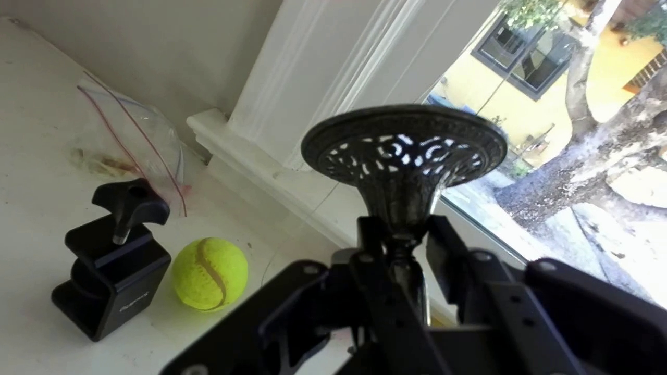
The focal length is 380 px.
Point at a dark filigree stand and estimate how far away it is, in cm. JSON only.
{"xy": [404, 151], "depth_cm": 15.1}
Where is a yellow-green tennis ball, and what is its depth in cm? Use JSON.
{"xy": [209, 270], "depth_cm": 31.2}
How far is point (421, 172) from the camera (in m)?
0.156
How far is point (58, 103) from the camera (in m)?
0.433
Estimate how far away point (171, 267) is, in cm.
35.6
